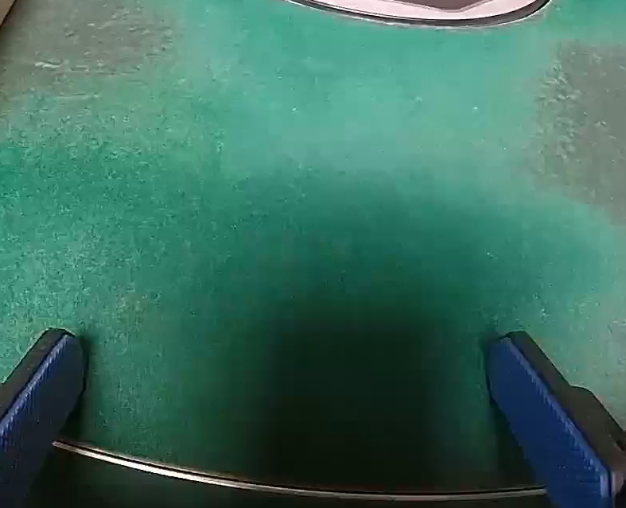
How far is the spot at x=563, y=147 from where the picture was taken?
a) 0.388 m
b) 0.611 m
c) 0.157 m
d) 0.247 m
c
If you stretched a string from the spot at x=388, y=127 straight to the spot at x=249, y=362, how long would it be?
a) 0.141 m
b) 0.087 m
b
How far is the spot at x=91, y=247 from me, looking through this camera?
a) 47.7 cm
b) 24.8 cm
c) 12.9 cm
c
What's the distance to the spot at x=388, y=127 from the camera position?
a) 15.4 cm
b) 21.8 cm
a
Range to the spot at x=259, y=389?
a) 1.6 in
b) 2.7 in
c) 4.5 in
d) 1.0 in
c
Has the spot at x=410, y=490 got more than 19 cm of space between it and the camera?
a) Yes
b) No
b
